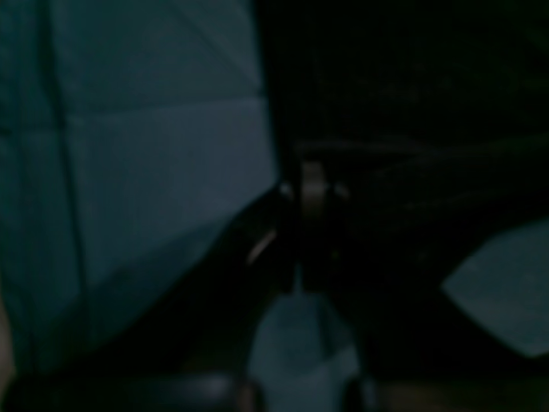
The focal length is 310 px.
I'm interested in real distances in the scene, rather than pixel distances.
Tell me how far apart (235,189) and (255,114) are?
0.044 meters

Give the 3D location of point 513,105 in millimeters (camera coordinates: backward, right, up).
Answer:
(-185, 156, 66)

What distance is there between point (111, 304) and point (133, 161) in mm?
73

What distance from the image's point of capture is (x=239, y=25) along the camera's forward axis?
0.594ft

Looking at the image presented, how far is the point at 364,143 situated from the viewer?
0.585 ft

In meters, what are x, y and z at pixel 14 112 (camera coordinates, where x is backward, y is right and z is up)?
(-0.167, -0.127, 0.046)

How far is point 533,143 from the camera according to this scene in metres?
0.178

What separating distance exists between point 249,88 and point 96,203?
0.099 metres

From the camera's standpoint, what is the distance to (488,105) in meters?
0.185

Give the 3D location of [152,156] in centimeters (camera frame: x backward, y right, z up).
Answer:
(-17.1, -6.3, 2.6)

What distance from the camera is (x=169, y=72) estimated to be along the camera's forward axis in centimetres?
17.6

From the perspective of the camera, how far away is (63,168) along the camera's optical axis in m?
0.167

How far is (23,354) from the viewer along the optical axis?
0.522ft

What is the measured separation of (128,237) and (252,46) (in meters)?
0.124

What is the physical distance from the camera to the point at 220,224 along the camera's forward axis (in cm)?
17.1

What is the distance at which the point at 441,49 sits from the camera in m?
0.186

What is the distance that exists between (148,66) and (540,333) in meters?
0.281

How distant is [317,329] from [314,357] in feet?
0.050
